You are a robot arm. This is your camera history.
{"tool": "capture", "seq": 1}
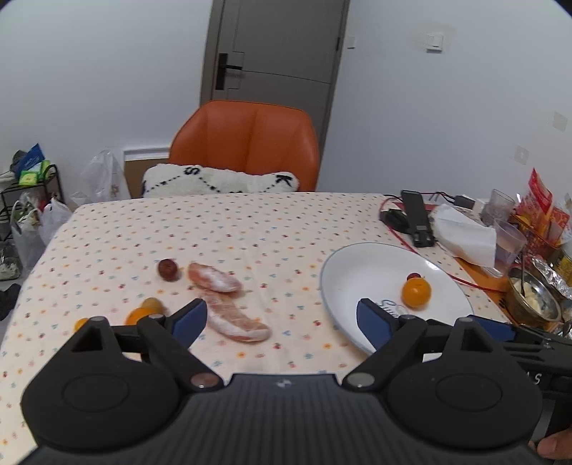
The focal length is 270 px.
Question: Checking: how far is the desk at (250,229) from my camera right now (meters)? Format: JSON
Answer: {"estimate_m": 0.429}

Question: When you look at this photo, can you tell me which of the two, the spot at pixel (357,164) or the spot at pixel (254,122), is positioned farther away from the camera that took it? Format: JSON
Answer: {"estimate": "spot at pixel (357,164)"}

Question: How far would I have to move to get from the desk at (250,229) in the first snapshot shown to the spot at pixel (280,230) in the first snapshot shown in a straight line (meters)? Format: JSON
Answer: {"estimate_m": 0.048}

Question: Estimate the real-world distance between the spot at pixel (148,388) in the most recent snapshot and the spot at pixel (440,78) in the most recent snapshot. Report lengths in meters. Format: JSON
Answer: {"estimate_m": 1.287}

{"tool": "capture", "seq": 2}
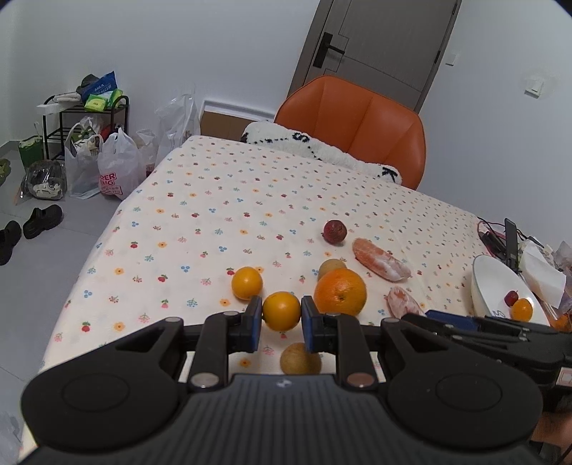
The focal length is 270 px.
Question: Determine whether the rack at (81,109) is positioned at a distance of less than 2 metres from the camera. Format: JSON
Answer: {"estimate": true}

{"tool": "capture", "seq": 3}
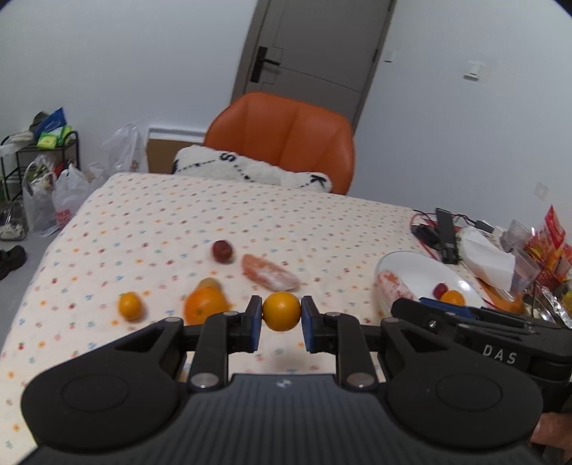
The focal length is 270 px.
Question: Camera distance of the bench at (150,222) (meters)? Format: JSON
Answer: {"estimate_m": 0.336}

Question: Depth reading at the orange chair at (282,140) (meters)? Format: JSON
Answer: {"estimate_m": 0.832}

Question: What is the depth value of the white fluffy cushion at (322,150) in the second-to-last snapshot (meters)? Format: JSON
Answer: {"estimate_m": 0.719}

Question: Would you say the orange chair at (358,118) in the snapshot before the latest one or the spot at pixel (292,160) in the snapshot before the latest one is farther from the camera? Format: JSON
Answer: {"estimate": "orange chair at (358,118) in the snapshot before the latest one"}

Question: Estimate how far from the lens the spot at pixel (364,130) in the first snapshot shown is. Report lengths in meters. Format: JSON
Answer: {"estimate_m": 1.410}

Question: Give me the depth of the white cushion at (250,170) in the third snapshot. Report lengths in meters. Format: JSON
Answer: {"estimate_m": 0.751}

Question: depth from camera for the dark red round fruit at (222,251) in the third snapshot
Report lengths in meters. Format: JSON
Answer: {"estimate_m": 0.302}

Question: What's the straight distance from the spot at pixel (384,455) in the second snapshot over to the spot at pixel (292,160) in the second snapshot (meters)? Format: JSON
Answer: {"estimate_m": 0.447}

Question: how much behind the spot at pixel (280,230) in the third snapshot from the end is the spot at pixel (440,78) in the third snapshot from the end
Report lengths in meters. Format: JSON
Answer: {"estimate_m": 0.405}

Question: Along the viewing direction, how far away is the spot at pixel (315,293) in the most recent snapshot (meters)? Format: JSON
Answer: {"estimate_m": 0.308}

